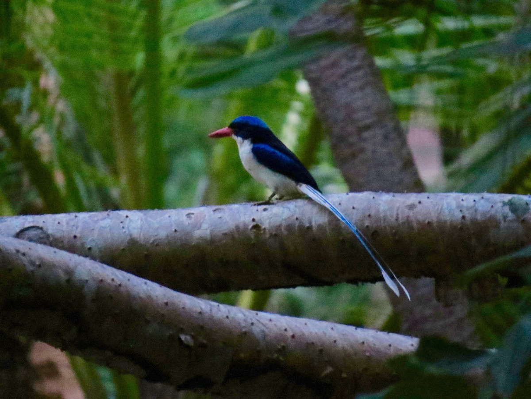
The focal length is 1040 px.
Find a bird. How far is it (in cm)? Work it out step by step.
Location: (289, 177)
Endpoints: (230, 123), (410, 299)
Size in pixels = √((410 − 230)² + (299 − 123)²) = 252 px
True size ≈ 32.5 cm
Depth = focal length × true size / size in pixels = 1040 × 32.5 / 252 = 134.1 cm
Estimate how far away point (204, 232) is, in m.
1.218
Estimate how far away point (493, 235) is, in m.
1.171
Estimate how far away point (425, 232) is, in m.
1.187
